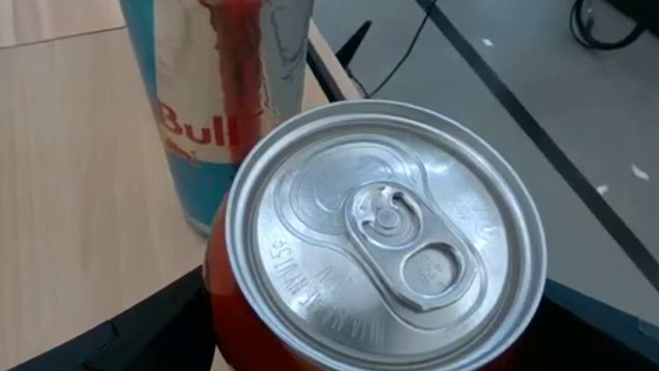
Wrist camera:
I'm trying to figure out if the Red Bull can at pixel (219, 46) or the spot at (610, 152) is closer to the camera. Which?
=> The Red Bull can at pixel (219, 46)
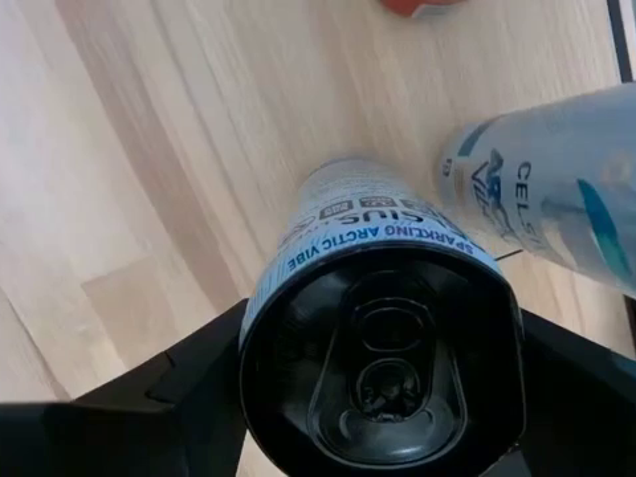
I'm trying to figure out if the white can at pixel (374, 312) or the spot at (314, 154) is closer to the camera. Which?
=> The white can at pixel (374, 312)
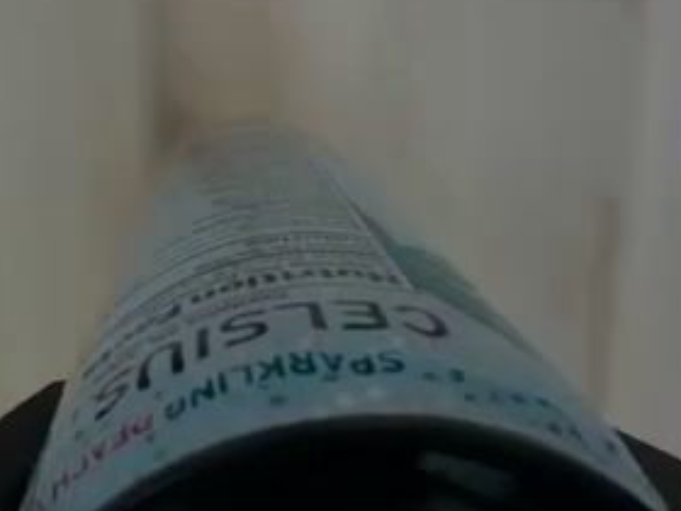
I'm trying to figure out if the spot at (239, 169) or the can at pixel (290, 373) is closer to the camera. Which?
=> The can at pixel (290, 373)
